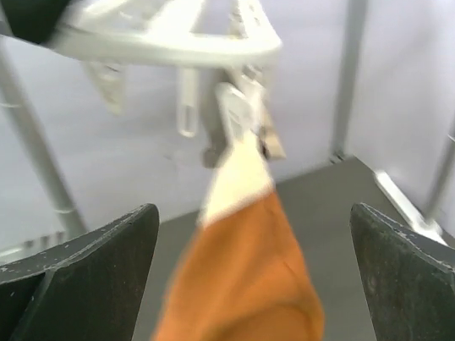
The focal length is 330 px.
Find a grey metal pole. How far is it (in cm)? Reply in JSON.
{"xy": [13, 101], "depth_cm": 33.4}
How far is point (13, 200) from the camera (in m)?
0.643
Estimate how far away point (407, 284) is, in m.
0.093
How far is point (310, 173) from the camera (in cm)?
87.5
